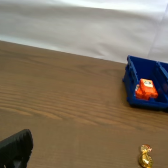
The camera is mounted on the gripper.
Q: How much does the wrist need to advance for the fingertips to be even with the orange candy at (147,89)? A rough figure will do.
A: Roughly 29 centimeters ahead of the tips.
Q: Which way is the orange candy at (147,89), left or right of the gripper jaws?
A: Right, I think.
